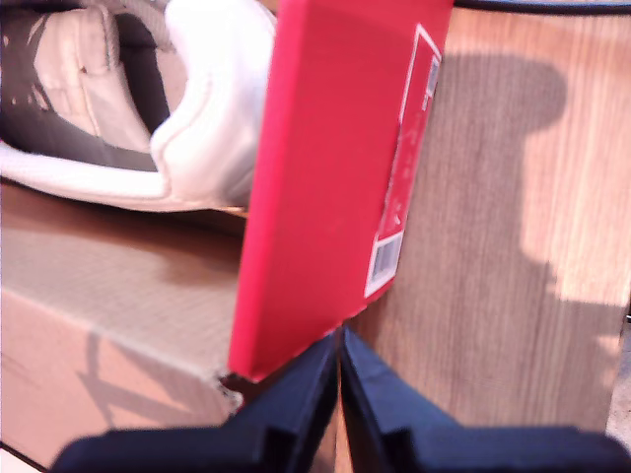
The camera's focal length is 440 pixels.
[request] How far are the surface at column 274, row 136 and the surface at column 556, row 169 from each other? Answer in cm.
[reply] Just about 11.7 centimeters.
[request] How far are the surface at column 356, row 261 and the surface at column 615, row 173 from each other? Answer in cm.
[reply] Just about 9.5 centimeters.
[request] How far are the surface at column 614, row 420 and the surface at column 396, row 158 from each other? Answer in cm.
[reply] Just about 12.4 centimeters.
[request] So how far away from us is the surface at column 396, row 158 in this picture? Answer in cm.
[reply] Looks like 13.7 centimeters.
